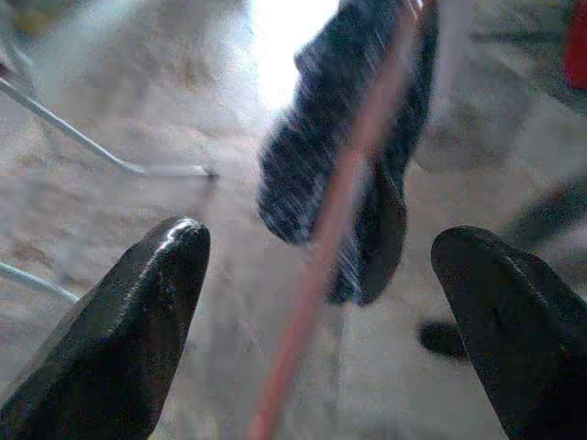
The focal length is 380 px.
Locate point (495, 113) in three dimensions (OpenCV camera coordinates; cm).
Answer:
(55.0, -29.7, 102.7)

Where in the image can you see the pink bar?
[321,267]

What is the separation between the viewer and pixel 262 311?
80.3 centimetres

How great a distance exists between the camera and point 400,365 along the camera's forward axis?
716 millimetres

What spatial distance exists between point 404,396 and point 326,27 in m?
0.676

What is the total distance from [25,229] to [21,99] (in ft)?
1.320

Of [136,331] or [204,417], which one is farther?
[204,417]

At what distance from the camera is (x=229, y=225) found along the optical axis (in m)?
0.924

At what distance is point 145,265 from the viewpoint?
0.069 meters

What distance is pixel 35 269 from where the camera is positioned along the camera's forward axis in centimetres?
92.2

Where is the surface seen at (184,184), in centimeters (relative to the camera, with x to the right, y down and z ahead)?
(-30.7, -9.6, 101.0)

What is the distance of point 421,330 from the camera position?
0.746 m

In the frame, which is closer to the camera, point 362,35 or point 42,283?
point 362,35

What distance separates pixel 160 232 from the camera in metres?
0.084

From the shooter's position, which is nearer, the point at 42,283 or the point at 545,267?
the point at 545,267

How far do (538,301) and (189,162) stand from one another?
1.064 m

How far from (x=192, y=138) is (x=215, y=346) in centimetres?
62.2

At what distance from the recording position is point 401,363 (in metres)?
0.717
